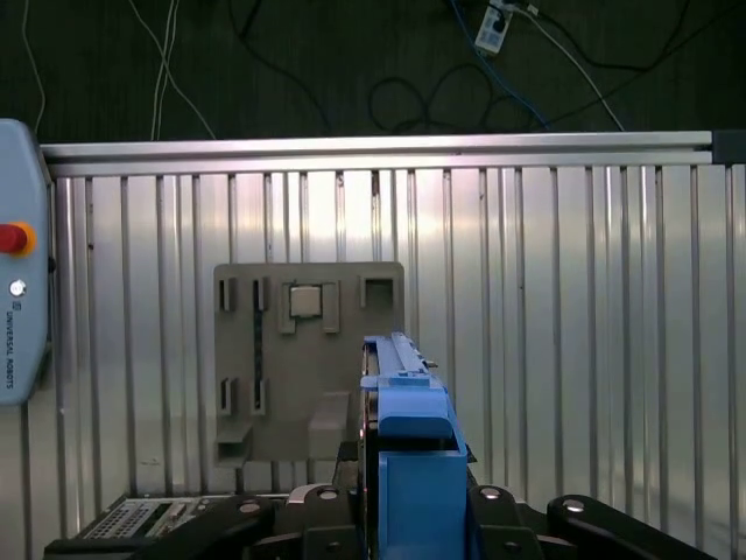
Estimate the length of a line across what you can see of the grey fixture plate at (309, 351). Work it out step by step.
Actual size ≈ 21.7 cm
Opposite edges: (306, 264), (306, 461)
Apparent size = 461 − 264 = 197 px
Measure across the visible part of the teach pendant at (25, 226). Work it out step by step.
Actual size ≈ 28.8 cm
Opposite edges: (25, 125), (25, 403)
Apparent size = 403 − 125 = 278 px
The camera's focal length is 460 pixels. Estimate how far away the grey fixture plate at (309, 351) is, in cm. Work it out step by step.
Distance = focal length × actual size / apparent size = 460 × 21.7 / 197 = 50.7 cm
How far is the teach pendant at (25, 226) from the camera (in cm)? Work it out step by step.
Distance = focal length × actual size / apparent size = 460 × 28.8 / 278 = 47.7 cm
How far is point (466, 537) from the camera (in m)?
0.112
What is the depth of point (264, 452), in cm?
50.9
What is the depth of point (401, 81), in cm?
134.3
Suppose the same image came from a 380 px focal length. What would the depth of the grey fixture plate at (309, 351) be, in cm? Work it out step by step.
Distance = focal length × actual size / apparent size = 380 × 21.7 / 197 = 41.9 cm
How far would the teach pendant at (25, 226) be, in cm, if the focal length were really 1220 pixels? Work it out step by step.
Distance = focal length × actual size / apparent size = 1220 × 28.8 / 278 = 126.4 cm
